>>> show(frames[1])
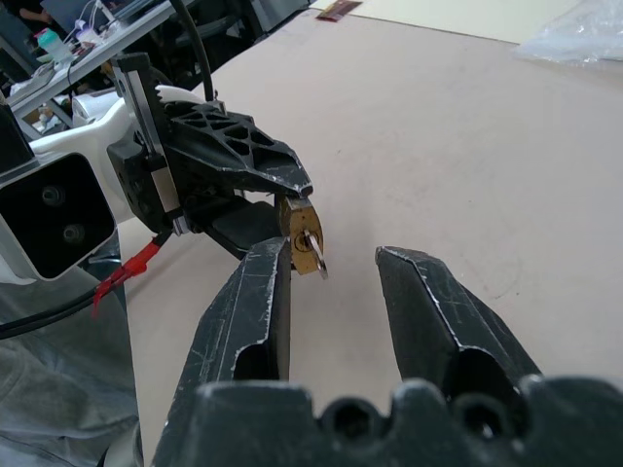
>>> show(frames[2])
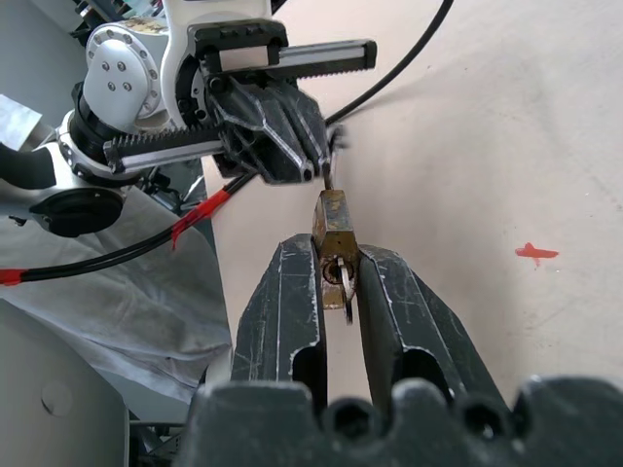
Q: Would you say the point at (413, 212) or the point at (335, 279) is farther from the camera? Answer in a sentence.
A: That would be the point at (413, 212).
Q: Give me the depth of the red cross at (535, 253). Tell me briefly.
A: Depth: 0.167 meters.
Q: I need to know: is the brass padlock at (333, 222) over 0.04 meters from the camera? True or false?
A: True
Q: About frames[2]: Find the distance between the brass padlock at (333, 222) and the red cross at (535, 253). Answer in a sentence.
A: I'd say 0.118 meters.
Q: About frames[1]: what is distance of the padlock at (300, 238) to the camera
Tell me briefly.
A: Close to 0.126 meters.
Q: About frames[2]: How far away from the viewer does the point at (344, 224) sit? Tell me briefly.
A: Roughly 0.096 meters from the viewpoint.
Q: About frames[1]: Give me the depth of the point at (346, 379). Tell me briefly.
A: About 0.191 meters from the camera.
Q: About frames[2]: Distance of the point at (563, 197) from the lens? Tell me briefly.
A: 0.174 meters, roughly.
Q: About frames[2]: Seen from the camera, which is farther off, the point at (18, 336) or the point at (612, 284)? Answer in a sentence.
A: The point at (18, 336) is further away.
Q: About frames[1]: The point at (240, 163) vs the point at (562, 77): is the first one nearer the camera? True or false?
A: True
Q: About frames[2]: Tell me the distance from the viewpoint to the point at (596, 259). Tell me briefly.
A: Roughly 0.152 meters from the viewpoint.
